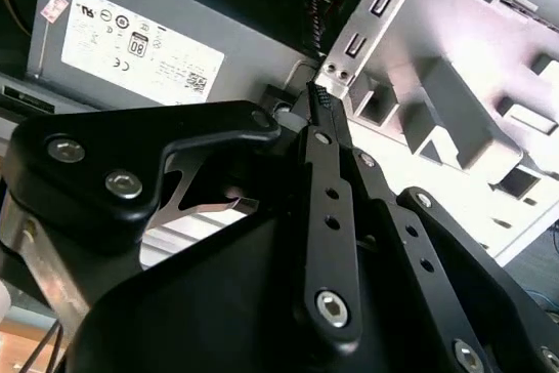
Tip to tip, the white label at pixel (113, 43) measures about 8 centimetres.
The distance from the camera to the grey box-shaped power supply comes out to 20 centimetres.
In this image, the depth of the white label at pixel (113, 43) is roughly 21 centimetres.
